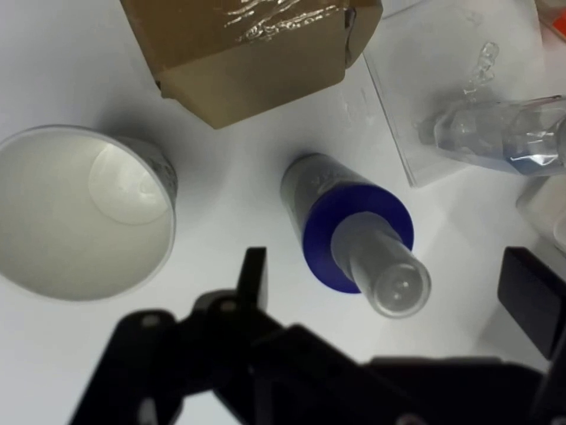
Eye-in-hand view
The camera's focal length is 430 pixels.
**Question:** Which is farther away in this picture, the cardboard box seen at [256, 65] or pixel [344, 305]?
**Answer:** Pixel [344, 305] is the farther one.

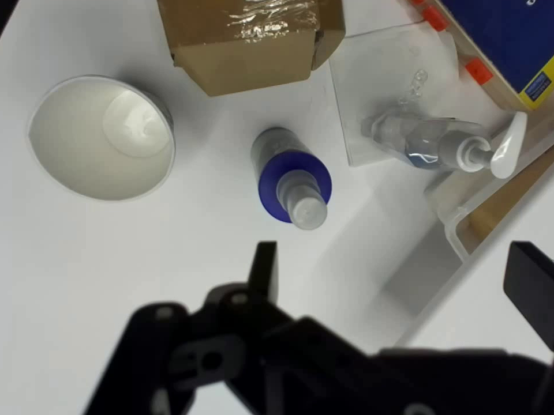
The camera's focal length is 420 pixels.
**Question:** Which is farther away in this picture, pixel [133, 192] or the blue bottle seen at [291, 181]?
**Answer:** Pixel [133, 192] is the farther one.

